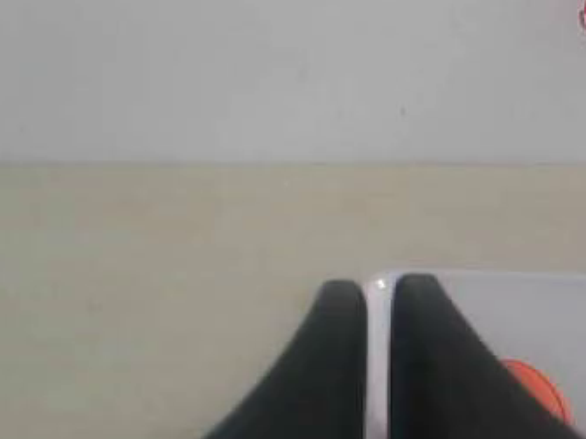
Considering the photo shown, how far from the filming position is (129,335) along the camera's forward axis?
1.653ft

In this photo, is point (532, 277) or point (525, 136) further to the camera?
point (525, 136)

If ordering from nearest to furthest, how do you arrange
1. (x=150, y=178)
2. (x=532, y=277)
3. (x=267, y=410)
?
(x=267, y=410) < (x=532, y=277) < (x=150, y=178)

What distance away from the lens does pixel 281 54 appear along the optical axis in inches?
25.86

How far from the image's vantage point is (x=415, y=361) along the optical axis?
0.092 m

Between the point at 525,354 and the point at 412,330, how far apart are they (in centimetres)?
40.8

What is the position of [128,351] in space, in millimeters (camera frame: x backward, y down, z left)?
(-491, 71, 89)

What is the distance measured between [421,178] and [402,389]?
0.600 meters

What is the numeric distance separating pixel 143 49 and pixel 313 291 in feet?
0.787

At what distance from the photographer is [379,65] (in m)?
0.663

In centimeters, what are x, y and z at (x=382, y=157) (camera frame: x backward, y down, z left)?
(-70.6, -5.1, -7.4)

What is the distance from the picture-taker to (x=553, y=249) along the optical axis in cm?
59.0

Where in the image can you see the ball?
[541,387]

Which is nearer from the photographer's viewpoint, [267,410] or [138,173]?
[267,410]

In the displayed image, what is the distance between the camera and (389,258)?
578 millimetres

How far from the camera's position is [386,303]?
0.524m

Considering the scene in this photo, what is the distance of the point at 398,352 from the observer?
102 millimetres

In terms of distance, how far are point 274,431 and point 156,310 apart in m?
0.454
